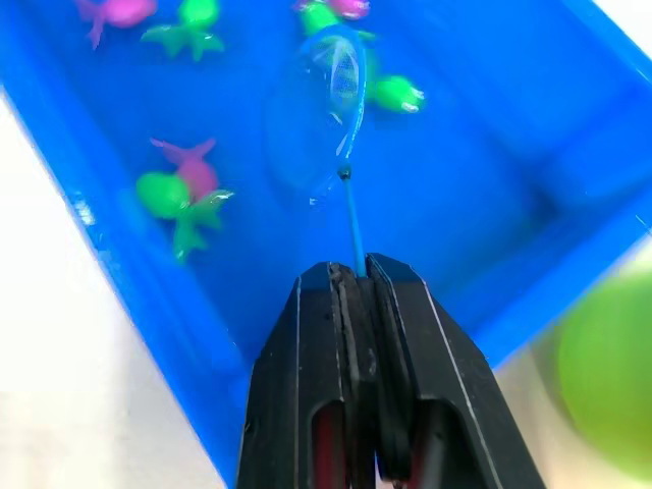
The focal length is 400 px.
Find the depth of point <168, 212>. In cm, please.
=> 15 centimeters
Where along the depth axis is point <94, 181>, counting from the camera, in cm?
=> 12 centimeters
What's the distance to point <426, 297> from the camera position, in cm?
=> 7 centimeters
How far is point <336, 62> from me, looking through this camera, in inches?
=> 6 inches
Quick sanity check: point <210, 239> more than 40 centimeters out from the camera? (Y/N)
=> N
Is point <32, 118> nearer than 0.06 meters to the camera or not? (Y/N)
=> N
